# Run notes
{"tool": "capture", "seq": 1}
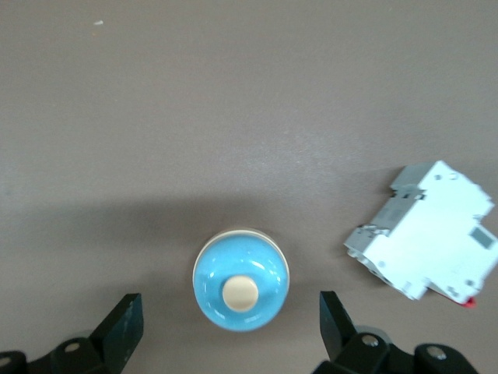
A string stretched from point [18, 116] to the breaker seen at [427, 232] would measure 271 millimetres.
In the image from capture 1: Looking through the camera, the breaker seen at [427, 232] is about 175 millimetres away.
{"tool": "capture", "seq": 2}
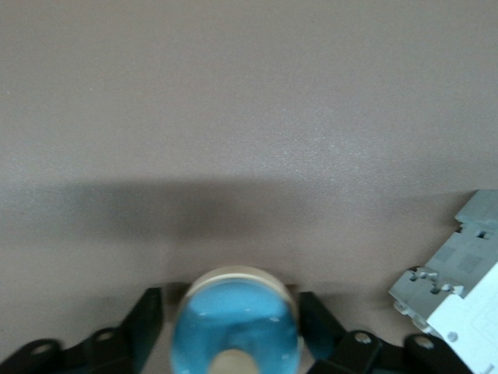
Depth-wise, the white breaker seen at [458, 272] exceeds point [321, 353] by 42 millimetres.
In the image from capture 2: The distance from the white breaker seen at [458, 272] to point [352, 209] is 53 millimetres.
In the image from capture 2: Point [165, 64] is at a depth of 152 millimetres.
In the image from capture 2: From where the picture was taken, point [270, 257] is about 155 millimetres away.
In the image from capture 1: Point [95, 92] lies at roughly 203 millimetres from the camera.
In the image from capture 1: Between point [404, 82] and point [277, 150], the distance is 102 millimetres.
